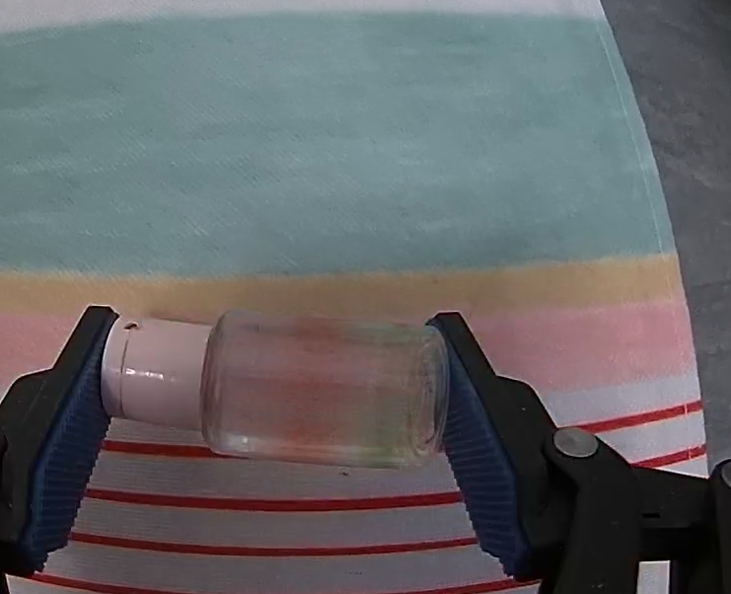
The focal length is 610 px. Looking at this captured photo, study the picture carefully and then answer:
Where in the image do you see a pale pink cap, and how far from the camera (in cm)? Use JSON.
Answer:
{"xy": [152, 370], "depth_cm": 10.1}

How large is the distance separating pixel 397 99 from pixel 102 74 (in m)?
0.09

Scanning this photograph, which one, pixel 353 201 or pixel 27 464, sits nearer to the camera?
pixel 27 464

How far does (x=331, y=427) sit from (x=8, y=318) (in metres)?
0.09

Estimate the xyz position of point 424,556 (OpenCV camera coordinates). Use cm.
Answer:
(1.6, 6.2, 13.5)

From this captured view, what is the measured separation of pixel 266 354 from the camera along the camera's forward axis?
4.29 inches

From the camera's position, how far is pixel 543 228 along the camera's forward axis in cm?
16.0

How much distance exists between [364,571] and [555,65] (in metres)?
0.15

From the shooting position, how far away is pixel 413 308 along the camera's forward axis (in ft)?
0.49

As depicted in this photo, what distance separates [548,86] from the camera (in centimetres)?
17.4

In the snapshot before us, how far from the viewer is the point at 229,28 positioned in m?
0.17

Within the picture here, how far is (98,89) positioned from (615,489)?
0.17 metres

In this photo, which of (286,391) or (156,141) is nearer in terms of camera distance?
(286,391)

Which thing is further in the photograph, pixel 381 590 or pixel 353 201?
pixel 353 201

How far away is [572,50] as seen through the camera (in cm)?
17.9

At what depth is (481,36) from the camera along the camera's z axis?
0.18 metres

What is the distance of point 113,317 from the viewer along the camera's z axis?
4.14 inches

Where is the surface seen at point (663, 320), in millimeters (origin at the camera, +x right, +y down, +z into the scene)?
(83, 10, 156)

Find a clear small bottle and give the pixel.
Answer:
(325, 393)
